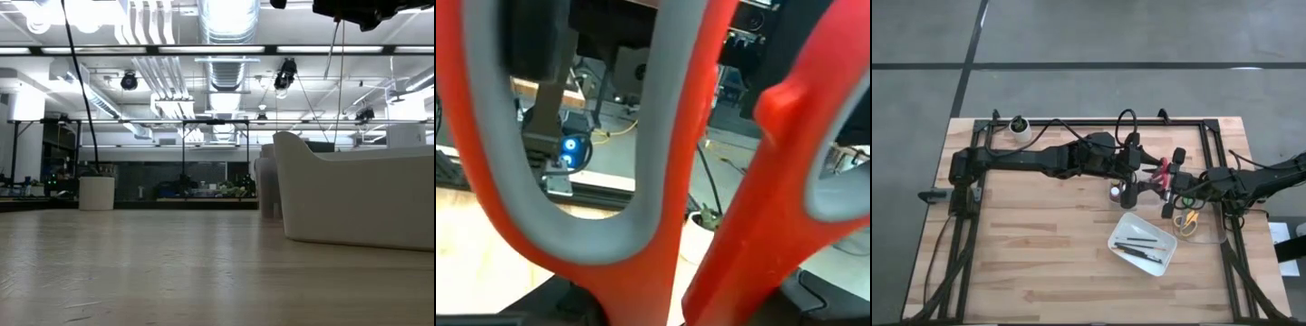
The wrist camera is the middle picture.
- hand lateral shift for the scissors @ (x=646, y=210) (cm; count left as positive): 1.0
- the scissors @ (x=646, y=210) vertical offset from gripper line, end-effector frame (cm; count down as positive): -3.1
